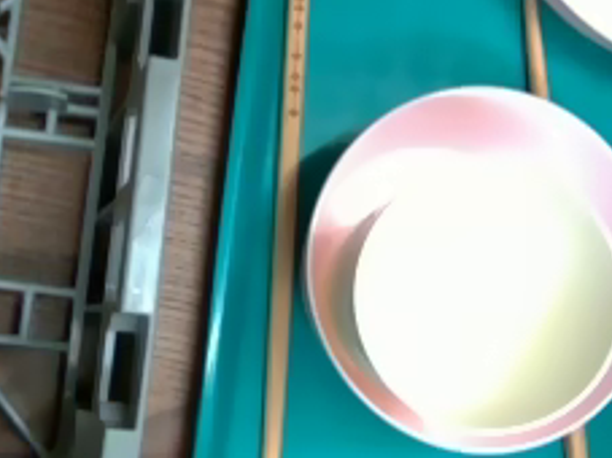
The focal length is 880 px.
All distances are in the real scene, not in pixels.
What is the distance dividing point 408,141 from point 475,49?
7.8 centimetres

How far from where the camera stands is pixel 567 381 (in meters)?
0.299

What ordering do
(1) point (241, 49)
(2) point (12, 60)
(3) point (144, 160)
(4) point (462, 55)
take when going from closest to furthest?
(3) point (144, 160), (2) point (12, 60), (1) point (241, 49), (4) point (462, 55)

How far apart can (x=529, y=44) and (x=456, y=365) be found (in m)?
0.139

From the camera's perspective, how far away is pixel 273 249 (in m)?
0.330

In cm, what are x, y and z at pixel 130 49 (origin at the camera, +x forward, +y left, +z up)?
(28.7, 5.8, 5.9)

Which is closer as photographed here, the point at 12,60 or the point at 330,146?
the point at 12,60

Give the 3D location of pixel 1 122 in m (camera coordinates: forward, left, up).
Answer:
(0.297, 0.107, 0.038)

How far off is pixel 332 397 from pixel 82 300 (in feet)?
0.329

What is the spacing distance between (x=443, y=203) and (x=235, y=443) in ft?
0.365

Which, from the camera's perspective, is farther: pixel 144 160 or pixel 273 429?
pixel 273 429

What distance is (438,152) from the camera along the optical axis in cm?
31.0

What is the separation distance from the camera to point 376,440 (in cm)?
33.5

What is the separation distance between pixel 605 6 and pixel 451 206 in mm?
120

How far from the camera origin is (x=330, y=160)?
1.120ft

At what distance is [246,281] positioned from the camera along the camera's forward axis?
326mm

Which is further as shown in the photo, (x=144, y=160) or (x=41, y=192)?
(x=41, y=192)

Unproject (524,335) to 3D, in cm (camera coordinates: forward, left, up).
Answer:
(30.5, -6.9, -3.5)

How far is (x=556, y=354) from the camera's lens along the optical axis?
303 mm

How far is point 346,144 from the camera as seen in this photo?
1.128ft

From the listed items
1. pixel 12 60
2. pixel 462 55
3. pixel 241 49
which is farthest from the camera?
pixel 462 55

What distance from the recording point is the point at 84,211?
0.309 metres

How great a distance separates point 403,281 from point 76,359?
11.3 cm
